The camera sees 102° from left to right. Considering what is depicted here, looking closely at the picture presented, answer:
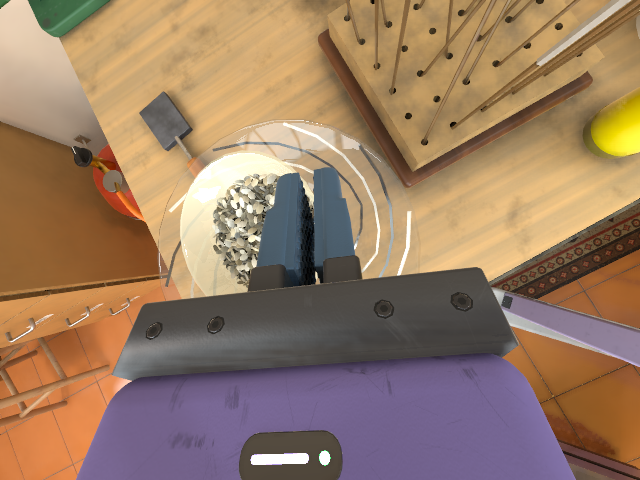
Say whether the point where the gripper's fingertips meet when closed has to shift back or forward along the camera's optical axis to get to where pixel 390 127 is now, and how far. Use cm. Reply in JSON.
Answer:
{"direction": "forward", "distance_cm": 13.2}

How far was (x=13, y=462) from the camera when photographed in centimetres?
132.8

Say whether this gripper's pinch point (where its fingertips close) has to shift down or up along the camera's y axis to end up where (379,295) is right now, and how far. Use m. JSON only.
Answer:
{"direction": "down", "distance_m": 0.033}

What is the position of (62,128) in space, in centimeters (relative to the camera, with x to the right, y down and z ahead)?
(-86.4, -37.4, 86.4)

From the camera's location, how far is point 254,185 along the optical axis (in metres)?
0.163

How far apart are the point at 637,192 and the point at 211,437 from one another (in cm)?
41.7

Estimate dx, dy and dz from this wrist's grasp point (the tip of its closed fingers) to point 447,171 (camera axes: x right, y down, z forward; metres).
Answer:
(0.147, -0.058, 0.162)

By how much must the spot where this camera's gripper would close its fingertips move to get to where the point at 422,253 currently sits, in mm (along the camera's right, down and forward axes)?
(119, 35, 162)

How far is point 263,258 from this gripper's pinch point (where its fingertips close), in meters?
0.053

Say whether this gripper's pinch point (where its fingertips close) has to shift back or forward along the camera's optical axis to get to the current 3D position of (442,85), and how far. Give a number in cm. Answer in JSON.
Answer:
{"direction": "forward", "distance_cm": 11.4}

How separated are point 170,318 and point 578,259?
139.5 cm

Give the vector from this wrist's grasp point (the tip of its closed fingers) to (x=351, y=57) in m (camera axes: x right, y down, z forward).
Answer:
(0.035, -0.166, 0.132)

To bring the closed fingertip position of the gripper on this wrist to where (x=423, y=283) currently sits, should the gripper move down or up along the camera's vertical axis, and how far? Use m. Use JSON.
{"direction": "down", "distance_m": 0.030}

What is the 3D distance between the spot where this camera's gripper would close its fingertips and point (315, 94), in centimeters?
24.6

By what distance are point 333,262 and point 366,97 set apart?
26.2 centimetres

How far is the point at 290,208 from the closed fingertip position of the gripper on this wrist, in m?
0.031

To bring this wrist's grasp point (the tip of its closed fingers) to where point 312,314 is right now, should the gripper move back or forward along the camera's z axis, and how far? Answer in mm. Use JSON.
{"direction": "back", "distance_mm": 66}

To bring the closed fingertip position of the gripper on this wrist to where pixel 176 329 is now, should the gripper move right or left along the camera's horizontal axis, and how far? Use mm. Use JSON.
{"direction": "left", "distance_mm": 35}

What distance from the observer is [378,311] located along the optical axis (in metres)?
0.061

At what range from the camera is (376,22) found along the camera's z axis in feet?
0.590
